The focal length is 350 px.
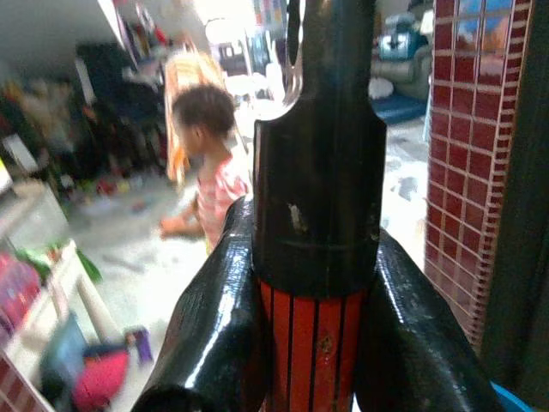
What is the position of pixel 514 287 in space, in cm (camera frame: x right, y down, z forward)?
(46.2, 16.6, 68.0)

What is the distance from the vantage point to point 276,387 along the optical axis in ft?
0.220

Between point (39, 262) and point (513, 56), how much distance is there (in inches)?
45.51

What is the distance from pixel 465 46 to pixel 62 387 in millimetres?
1259

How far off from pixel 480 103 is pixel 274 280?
0.616 metres

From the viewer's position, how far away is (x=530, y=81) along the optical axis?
498mm

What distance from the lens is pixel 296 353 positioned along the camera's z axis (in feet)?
0.205

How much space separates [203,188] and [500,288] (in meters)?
0.757

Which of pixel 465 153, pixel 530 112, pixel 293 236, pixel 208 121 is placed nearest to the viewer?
pixel 293 236

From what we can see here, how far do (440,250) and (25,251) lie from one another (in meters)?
1.093

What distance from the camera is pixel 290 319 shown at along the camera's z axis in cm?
6.1

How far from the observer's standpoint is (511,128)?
53.1 centimetres

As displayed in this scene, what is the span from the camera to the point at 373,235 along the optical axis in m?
0.059

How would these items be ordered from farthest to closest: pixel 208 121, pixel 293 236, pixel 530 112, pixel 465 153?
pixel 208 121
pixel 465 153
pixel 530 112
pixel 293 236

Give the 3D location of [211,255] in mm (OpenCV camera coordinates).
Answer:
(-13, 10, 68)

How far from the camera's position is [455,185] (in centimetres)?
66.7

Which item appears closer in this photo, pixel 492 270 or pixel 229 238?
pixel 229 238

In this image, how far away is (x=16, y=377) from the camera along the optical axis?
0.675 meters

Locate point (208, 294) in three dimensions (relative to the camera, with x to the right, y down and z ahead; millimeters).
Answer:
(-11, 15, 57)

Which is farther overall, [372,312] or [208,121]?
[208,121]

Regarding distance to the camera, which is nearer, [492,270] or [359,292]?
[359,292]

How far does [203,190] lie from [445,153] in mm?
638

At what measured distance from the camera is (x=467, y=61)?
55.6 centimetres
